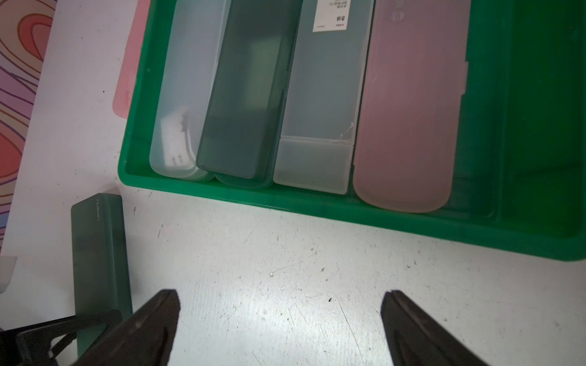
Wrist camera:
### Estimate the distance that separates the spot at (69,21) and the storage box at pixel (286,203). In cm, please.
58.1 centimetres

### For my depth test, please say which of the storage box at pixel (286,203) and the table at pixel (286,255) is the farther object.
The table

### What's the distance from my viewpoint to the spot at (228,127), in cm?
21.4 centimetres

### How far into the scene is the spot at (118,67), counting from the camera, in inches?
13.4 inches

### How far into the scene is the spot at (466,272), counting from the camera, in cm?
18.4 centimetres

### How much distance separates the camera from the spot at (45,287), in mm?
325 millimetres

